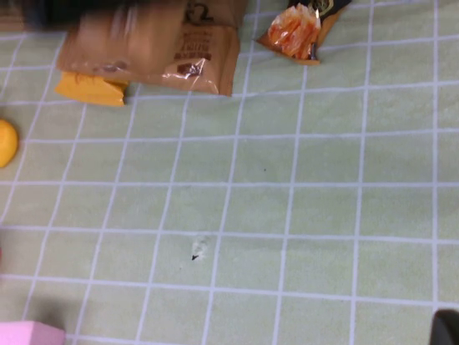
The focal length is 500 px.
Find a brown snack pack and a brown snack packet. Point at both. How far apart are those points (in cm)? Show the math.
Brown snack pack: at (134, 38), depth ~ 40.9 cm
Brown snack packet: at (227, 12), depth ~ 41.0 cm
Difference across the image ~ 7.7 cm
Depth difference = 41.0 - 40.9 = 0.1 cm
Straight-line distance = sqrt(difference across the image**2 + depth difference**2) = sqrt(7.7**2 + 0.1**2) = 7.7 cm
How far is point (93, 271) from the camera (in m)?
0.375
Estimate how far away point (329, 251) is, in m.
0.335
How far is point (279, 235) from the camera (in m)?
0.348
